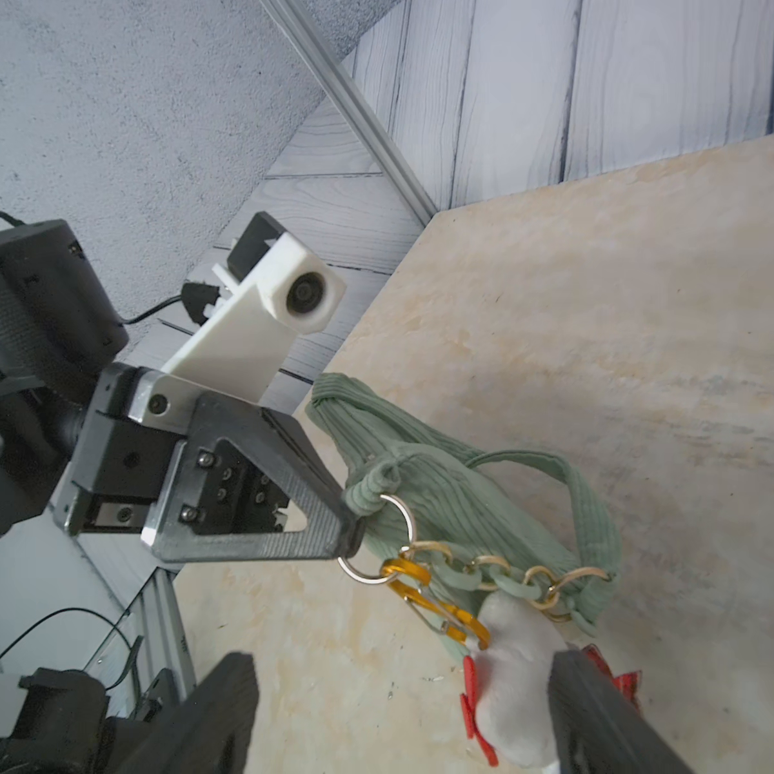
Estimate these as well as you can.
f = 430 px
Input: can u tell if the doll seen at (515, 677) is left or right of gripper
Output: Right.
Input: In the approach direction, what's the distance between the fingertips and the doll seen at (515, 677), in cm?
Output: 3 centimeters.
